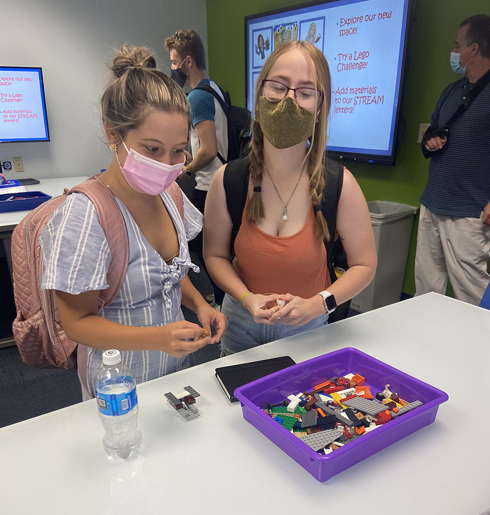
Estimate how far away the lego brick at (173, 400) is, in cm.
94.3
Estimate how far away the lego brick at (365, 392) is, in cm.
96.4
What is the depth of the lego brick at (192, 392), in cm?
97.9
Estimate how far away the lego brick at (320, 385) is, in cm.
100.0
